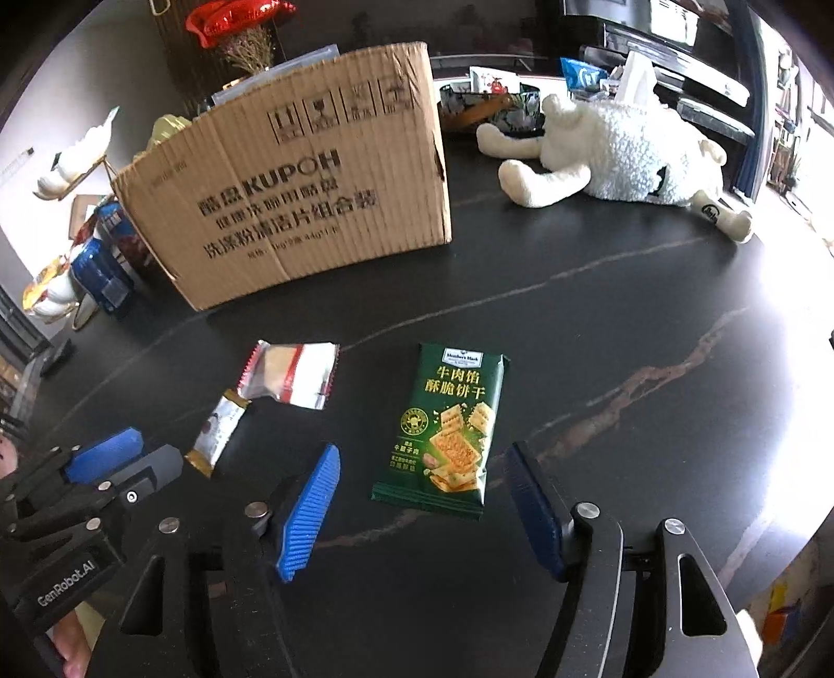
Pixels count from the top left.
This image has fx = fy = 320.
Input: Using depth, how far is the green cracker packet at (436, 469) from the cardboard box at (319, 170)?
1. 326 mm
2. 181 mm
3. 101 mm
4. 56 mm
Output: 2.
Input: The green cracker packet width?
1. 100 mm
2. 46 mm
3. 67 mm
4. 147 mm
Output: 2.
